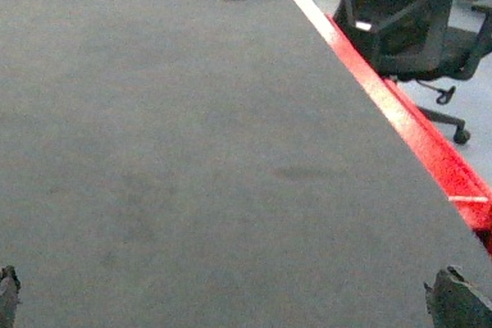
- camera-to-red strip at pixel <454, 187> distance: 16 inches
- sideways move to the red strip at pixel <454, 187>: right 8 inches
